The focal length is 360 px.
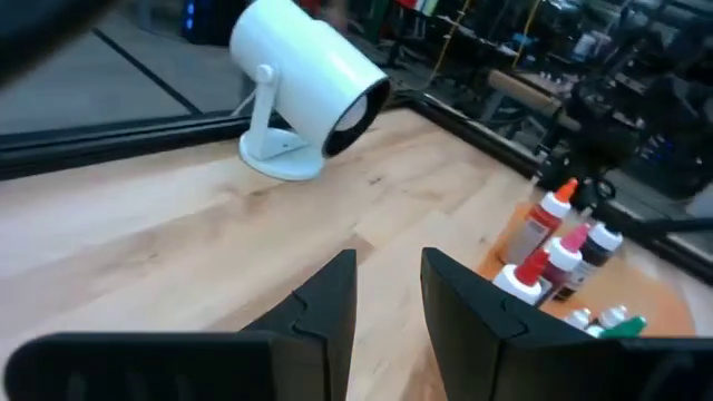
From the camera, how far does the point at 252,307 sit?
264 millimetres

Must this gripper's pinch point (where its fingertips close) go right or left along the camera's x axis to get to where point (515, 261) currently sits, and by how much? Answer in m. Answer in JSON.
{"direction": "right", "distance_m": 0.172}

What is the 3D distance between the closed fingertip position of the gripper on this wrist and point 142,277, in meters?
0.22

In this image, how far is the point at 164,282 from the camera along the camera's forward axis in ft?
0.84

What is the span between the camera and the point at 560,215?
384 millimetres

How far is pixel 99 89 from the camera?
211.4 cm

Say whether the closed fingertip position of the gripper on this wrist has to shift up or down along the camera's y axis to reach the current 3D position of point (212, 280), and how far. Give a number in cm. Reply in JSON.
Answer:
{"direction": "down", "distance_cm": 3.8}

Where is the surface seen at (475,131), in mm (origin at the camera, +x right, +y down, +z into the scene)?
(253, -158, 785)

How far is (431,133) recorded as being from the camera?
736mm

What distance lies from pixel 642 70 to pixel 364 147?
39.0 cm

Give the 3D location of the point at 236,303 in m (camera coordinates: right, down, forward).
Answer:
(-0.089, 0.072, 0.263)

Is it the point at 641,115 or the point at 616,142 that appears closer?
the point at 641,115

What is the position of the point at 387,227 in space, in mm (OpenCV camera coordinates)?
(32, 26, 409)

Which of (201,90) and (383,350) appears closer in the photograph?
(383,350)

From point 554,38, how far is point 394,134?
3.87 meters

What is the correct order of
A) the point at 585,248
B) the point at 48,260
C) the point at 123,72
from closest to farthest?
the point at 48,260, the point at 585,248, the point at 123,72

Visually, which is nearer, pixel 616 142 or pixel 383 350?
pixel 383 350

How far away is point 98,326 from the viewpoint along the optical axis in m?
0.22

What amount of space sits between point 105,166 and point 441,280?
13.80 inches

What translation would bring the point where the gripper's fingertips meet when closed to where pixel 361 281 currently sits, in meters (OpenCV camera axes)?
(-0.008, 0.050, 0.216)

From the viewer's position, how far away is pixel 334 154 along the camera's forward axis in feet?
1.32

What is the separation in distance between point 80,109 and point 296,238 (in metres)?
2.18

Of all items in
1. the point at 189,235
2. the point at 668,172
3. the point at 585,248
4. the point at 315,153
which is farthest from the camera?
the point at 668,172

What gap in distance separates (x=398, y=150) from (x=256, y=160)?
0.875 feet

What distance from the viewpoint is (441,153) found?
0.66m

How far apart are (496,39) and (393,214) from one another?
4.24 metres

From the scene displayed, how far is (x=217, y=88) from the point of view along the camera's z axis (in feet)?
8.75
